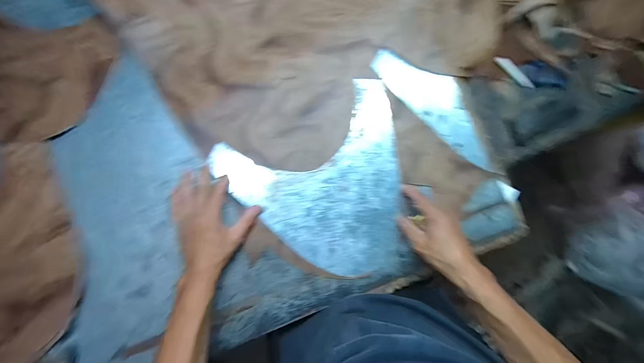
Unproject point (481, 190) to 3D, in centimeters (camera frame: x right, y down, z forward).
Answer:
(26.6, 1.5, 46.3)

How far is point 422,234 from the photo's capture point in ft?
1.33

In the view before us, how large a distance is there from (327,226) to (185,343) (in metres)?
0.24

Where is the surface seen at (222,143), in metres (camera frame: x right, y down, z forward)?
(-0.159, -0.060, 0.443)

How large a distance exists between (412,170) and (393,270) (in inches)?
6.58

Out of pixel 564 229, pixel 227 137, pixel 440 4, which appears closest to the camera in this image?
pixel 227 137

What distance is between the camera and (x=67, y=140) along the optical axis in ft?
1.35

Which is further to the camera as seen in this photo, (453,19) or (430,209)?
(453,19)

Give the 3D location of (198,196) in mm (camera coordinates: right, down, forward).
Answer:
(-186, 22, 418)

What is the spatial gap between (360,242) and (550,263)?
1.44 m

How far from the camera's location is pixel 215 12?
1.475 ft

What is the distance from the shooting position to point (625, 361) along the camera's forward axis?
115.1cm

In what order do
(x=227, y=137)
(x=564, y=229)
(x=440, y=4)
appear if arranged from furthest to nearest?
(x=564, y=229), (x=440, y=4), (x=227, y=137)

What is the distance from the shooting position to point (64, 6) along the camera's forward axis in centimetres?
41.8

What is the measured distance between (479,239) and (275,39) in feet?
1.53

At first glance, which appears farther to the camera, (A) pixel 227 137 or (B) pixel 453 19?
(B) pixel 453 19

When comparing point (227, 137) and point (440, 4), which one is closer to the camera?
point (227, 137)

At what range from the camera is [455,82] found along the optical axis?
1.613 feet

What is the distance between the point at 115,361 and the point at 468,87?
720mm

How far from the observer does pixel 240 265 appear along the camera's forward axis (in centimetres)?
42.8

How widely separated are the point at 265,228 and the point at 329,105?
22.5 centimetres

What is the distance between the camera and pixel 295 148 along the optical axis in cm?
45.9

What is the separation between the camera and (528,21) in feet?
1.69
